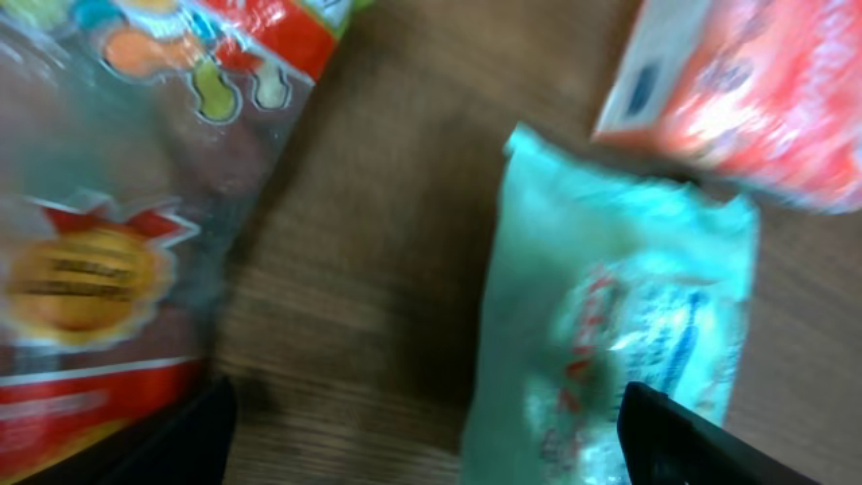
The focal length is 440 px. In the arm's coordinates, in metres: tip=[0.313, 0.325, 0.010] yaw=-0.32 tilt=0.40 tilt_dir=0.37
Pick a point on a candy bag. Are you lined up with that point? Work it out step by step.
Candy bag: pixel (617, 290)
Going straight down, the gripper lands at: (399, 356)
Gap right in the picture: about 0.039 m
Gap up in the picture: about 0.025 m
Picture right, in the arm's axes = (cos(yaw), sin(yaw)) = (cos(-0.32), sin(-0.32)) = (0.949, -0.315)
Picture up, in the arm's axes = (-sin(yaw), cos(yaw)) = (0.315, 0.949)
Move = gap right * picture right + gap up * picture up = 0.039 * (0.949, -0.315) + 0.025 * (0.315, 0.949) = (0.045, 0.011) m
Target = tip + move = (0.313, 0.325) + (0.045, 0.011) = (0.358, 0.336) m
Length of the move = sqrt(0.045^2 + 0.011^2) = 0.046 m
Lined up (within 0.02 m)? 0.046 >= 0.02, so no
